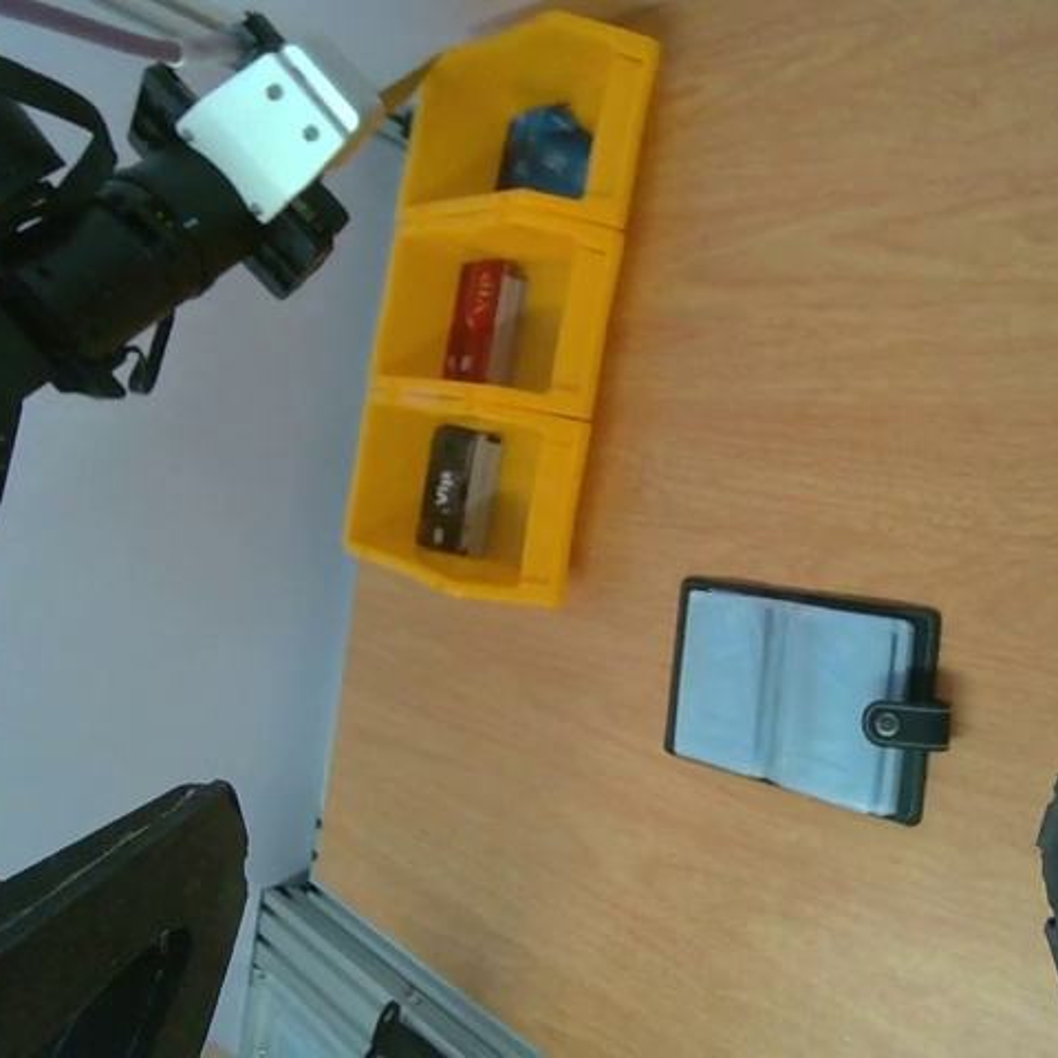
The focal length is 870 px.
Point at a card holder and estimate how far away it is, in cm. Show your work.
Location: (801, 688)
Edge pixels: (798, 790), (824, 596)
Span in the image = sqrt((824 - 798)^2 + (790 - 596)^2) = 196 px
Physical span ≈ 10.1 cm
Depth = focal length * physical span / span in the image = 870 * 10.1 / 196 = 44.8 cm
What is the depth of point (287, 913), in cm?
77.9
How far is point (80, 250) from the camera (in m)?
0.344
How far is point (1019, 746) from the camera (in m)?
0.389
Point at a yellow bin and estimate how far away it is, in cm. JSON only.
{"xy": [585, 65], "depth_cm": 56.6}
